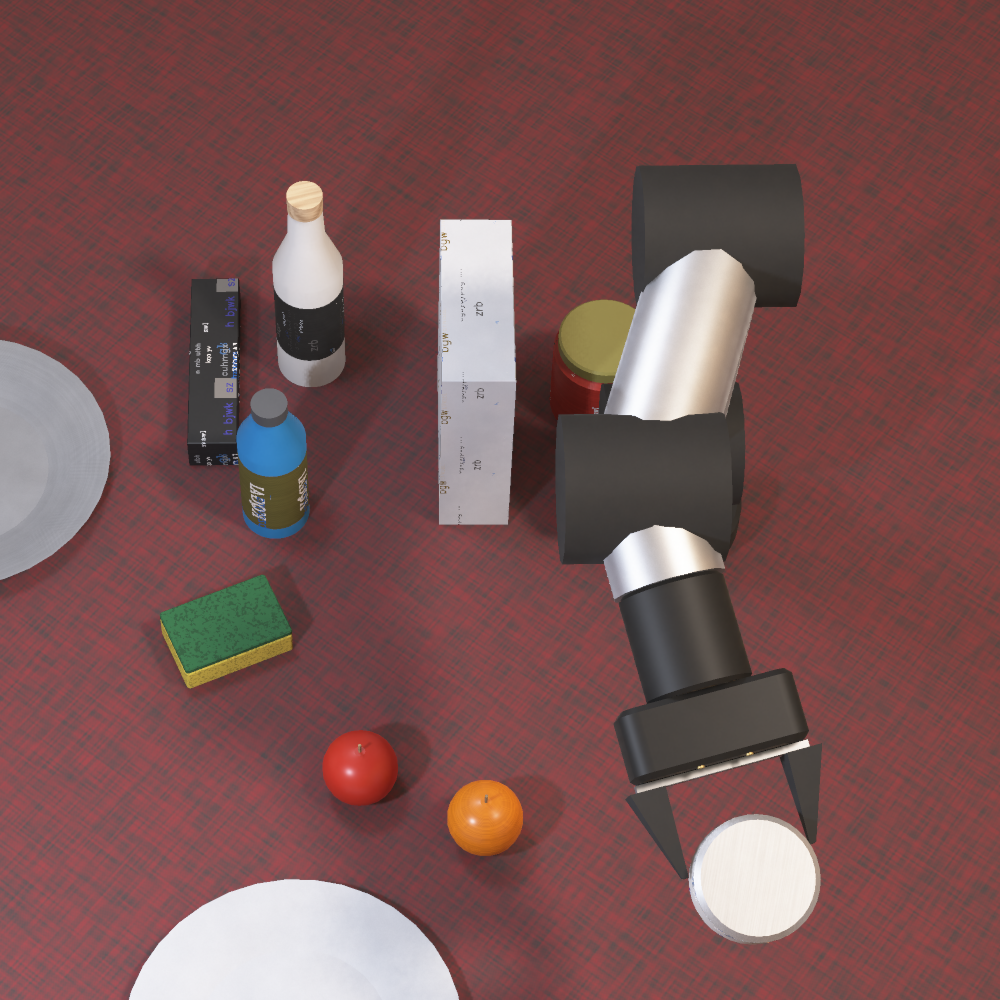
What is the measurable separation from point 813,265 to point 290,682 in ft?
2.11

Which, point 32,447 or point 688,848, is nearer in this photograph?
point 688,848

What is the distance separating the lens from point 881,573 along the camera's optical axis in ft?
8.03

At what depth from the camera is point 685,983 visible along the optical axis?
7.331 ft

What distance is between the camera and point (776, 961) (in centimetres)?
224.7

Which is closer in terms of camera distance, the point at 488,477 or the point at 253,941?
the point at 253,941

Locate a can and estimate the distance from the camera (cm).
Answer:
[754,879], 189.7 cm

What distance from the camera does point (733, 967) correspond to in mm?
2243

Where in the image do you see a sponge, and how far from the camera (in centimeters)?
[226, 631], 236.0 centimeters

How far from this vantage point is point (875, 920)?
89.32 inches

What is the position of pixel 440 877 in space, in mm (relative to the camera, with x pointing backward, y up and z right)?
(-2278, -301, -47)

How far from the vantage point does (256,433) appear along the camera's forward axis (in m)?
2.34

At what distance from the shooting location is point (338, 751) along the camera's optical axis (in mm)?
2279

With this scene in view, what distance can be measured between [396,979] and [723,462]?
55.1cm

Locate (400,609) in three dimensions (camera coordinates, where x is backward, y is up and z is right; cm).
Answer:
(-241.3, -9.2, -8.4)

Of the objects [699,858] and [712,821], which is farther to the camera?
[712,821]

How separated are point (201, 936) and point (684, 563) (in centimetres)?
56.3

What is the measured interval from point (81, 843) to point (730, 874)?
624 mm

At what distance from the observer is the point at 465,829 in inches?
88.66
